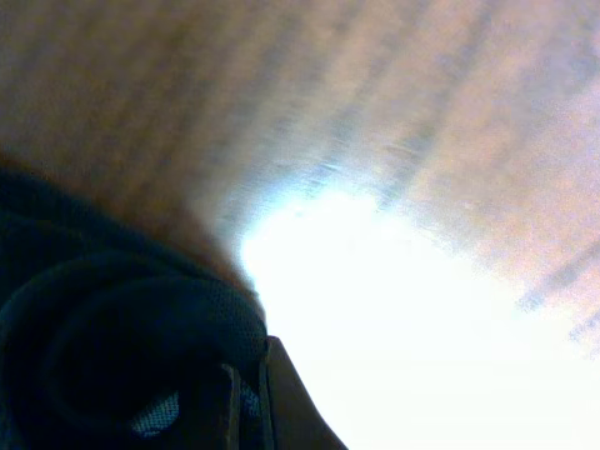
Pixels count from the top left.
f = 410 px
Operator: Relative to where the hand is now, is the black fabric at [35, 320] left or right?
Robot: Left
